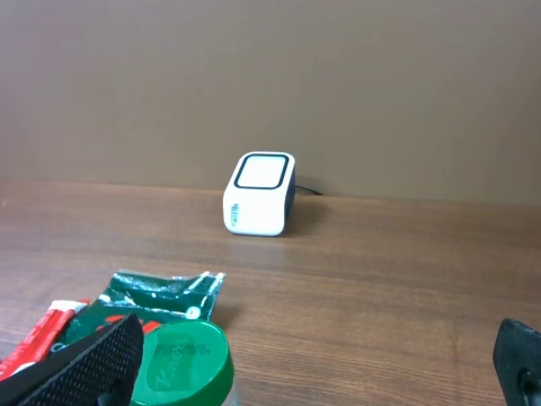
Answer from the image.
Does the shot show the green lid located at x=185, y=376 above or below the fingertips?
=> Below.
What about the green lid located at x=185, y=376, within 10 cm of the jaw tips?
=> No.
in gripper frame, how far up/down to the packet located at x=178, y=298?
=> 16.8 cm down.
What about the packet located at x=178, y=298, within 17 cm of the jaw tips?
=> No.
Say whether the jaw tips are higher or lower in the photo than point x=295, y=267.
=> Lower.
